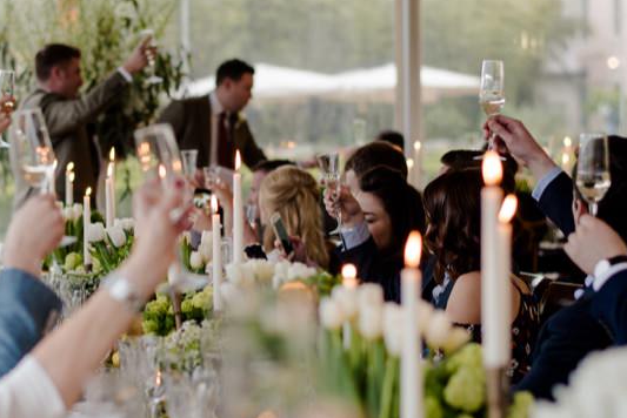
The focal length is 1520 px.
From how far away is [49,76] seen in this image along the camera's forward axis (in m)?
8.40

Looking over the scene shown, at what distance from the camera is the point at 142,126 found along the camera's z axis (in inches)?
350

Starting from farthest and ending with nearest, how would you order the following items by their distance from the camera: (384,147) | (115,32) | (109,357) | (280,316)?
(115,32) → (384,147) → (109,357) → (280,316)

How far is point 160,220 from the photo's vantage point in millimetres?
2371

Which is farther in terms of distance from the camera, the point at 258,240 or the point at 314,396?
the point at 258,240

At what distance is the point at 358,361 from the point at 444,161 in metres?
3.38

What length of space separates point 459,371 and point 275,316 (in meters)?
0.48

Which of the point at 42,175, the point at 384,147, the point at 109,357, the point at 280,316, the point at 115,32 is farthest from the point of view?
the point at 115,32

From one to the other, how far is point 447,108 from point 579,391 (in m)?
8.73

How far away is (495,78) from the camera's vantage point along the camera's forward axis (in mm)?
4419

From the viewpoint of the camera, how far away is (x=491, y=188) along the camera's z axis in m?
1.97

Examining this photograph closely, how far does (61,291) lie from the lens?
454cm

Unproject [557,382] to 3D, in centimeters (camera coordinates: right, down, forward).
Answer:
(55, 39, 346)

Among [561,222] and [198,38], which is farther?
[198,38]

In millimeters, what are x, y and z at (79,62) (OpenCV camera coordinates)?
(-1345, -842, 8670)

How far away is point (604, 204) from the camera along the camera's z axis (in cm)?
356

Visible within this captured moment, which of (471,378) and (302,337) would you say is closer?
(302,337)

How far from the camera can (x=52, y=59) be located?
838cm

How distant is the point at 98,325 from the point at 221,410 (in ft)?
1.84

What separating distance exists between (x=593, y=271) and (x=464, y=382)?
578 millimetres

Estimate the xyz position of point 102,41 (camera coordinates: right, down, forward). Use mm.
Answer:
(-1267, -1009, 9085)

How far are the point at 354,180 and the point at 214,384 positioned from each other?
2.68 meters

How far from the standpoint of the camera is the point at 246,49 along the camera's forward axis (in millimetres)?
10113
